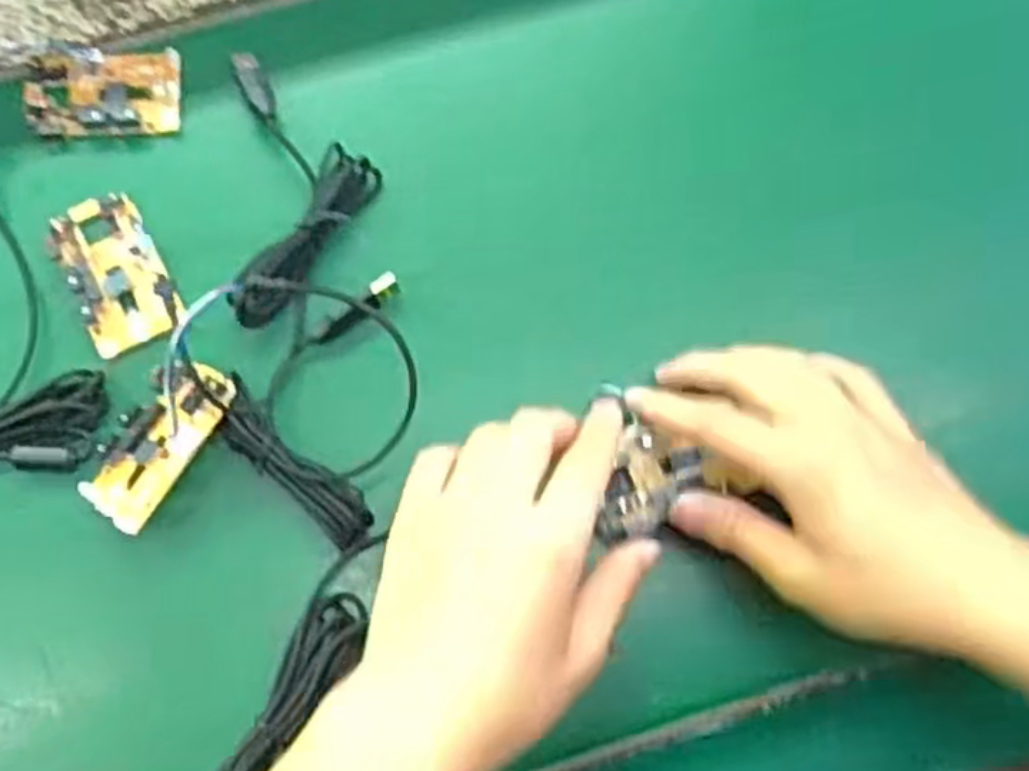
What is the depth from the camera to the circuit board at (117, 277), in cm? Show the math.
Edge pixels: (85, 199), (148, 344)
True span across the line of sight ≈ 7.7 cm
Apparent span = √((148 - 85)² + (344 - 199)²) = 158 px
Focal length ≈ 980 px
Distance = focal length · true span / apparent span = 980 · 7.7 / 158 = 47.8 cm
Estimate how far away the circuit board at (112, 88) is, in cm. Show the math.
Edge pixels: (22, 94), (181, 92)
True span across the line of sight ≈ 8.2 cm
Apparent span = √((181 - 22)² + (94 - 92)²) = 159 px
Distance = focal length · true span / apparent span = 980 · 8.2 / 159 = 50.5 cm
